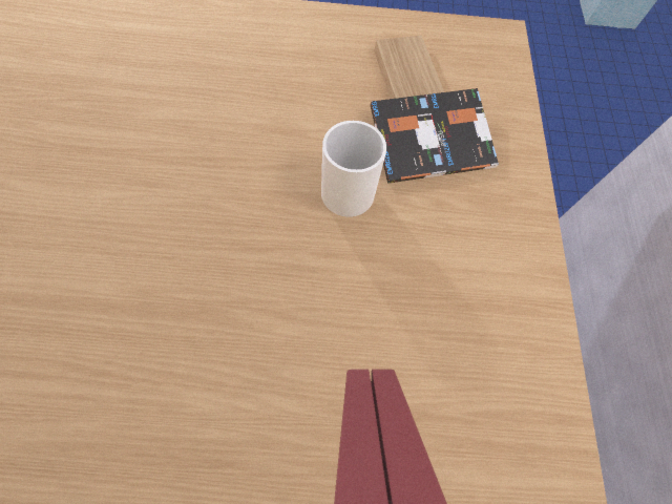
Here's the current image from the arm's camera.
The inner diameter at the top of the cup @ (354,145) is 0.05 meters.
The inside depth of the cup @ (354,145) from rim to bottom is 0.06 meters.
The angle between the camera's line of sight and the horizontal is 66 degrees.
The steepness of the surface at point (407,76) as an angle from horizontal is 0 degrees.
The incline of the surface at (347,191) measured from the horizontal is 90 degrees.
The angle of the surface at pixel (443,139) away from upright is 78 degrees.
